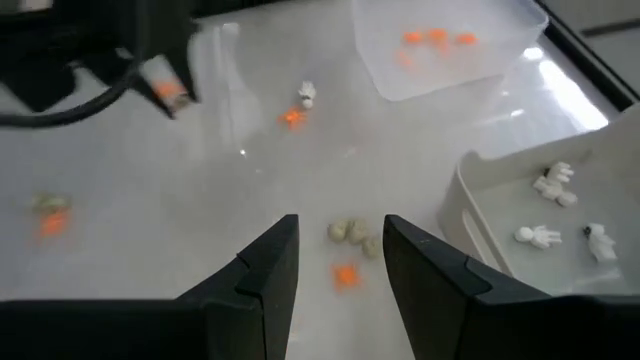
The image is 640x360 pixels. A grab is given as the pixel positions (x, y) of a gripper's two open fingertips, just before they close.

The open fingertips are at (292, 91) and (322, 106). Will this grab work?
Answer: Yes

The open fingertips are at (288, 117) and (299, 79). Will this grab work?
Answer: No

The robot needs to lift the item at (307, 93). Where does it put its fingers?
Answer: [[292, 97], [322, 98]]

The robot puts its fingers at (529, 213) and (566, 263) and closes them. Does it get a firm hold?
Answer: Yes

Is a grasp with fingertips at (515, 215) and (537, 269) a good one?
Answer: Yes

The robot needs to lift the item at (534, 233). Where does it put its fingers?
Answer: [[525, 219], [543, 263]]

